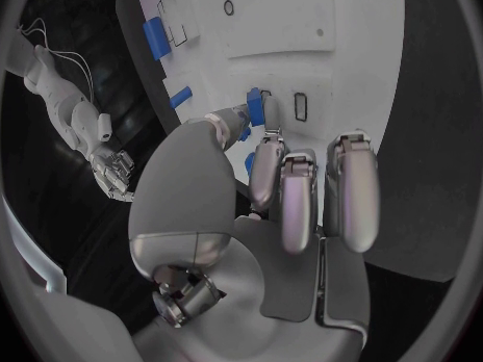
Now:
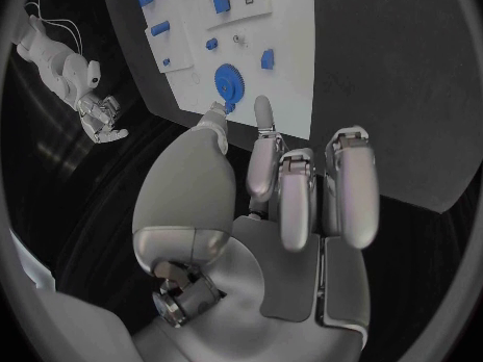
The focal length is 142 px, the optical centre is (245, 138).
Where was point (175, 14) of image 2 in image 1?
[198, 82]
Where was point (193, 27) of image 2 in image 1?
[221, 105]
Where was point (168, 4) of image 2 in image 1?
[188, 66]
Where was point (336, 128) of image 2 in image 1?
hidden
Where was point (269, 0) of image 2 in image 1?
[327, 126]
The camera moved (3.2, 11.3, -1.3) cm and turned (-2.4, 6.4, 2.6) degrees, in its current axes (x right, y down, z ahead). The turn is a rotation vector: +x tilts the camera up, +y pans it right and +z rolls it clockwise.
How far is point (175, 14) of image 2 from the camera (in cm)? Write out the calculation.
Same point in image 1: (198, 82)
Lens distortion: too large to triangulate
Estimated depth: about 20.4 cm
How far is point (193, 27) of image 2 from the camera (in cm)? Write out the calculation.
Same point in image 1: (221, 105)
Lens distortion: too large to triangulate
Estimated depth: about 21.3 cm
